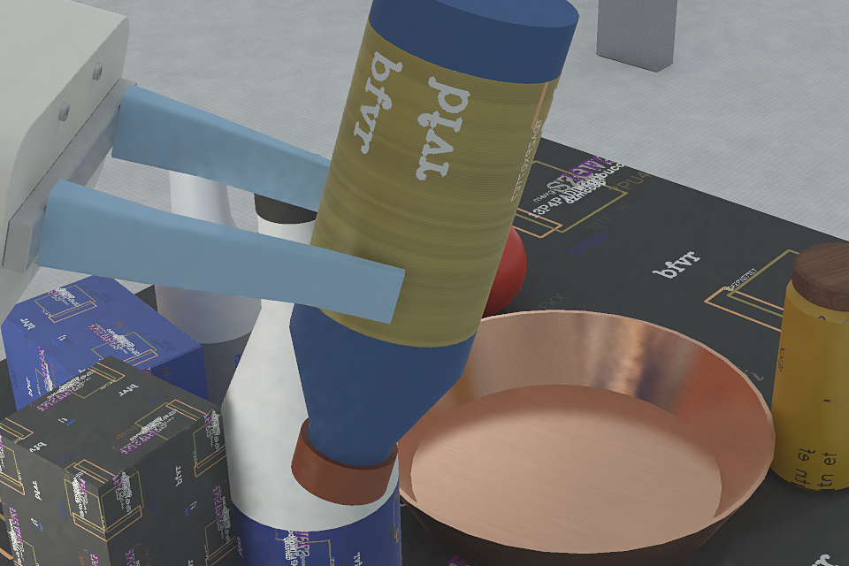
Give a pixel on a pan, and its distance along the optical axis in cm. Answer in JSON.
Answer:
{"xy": [585, 444], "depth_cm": 89.6}

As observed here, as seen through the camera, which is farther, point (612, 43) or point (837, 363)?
point (612, 43)

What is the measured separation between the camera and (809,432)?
833mm

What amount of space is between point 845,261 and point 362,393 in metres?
0.486

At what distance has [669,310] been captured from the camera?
1036mm

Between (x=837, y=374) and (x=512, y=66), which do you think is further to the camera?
(x=837, y=374)

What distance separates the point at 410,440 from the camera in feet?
2.926

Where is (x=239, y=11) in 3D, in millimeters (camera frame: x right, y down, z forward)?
(-426, -623, 3328)

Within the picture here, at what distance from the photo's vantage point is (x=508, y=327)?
0.949m

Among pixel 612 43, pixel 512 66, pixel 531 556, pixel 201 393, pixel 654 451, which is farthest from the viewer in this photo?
pixel 612 43

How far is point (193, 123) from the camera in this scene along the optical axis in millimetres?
426

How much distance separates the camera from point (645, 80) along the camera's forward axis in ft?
9.636

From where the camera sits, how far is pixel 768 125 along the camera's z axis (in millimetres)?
2743

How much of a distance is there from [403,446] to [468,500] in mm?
57

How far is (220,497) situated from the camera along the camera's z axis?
2.031ft

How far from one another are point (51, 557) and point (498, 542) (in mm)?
249

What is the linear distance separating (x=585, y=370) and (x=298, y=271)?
0.597m

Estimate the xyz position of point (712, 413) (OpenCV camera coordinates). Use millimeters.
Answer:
(178, 81, 897)
